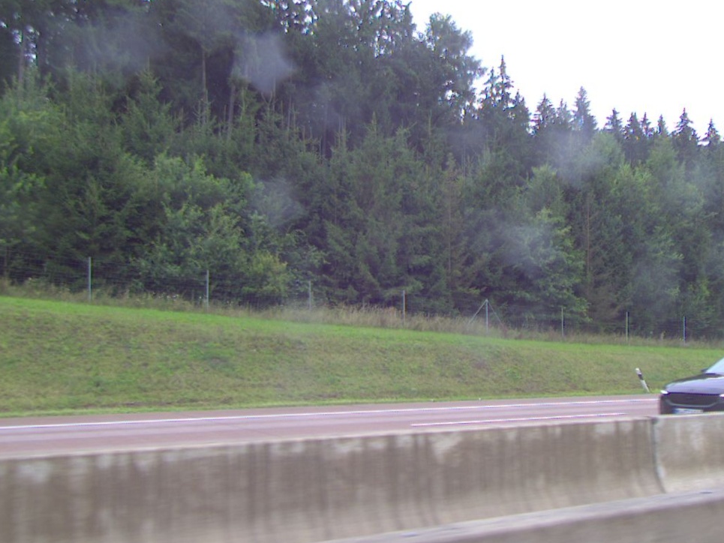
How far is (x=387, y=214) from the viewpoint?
4050 centimetres

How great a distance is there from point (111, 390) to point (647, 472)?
785 inches

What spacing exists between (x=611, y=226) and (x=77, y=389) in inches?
1492

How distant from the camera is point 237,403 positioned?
19.5 m

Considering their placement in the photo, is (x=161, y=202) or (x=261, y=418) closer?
(x=261, y=418)

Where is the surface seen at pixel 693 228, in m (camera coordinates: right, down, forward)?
(23.79, -2.96, 52.84)

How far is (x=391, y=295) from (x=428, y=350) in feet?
36.3

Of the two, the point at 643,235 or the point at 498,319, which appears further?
the point at 643,235

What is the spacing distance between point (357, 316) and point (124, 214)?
12156 millimetres

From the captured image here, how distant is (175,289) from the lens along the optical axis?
33382 millimetres

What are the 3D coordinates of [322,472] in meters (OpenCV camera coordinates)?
(-0.25, 1.21, 4.55)

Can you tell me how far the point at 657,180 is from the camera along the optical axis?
185 feet

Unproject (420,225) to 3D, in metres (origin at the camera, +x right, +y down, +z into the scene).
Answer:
(3.24, -2.40, 40.89)

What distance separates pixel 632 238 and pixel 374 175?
20.8 m

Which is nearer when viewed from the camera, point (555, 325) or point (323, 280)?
point (323, 280)

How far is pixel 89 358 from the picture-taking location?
80.0 ft

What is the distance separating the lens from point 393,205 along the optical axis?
42.4m

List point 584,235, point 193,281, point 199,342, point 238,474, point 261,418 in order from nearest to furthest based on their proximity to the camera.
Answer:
point 238,474 < point 261,418 < point 199,342 < point 193,281 < point 584,235

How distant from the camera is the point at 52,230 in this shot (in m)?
34.2

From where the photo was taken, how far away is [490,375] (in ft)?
101

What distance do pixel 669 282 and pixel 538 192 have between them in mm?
10828

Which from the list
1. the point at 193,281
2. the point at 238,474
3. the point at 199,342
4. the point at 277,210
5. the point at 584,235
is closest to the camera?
the point at 238,474

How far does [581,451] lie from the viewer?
566 centimetres
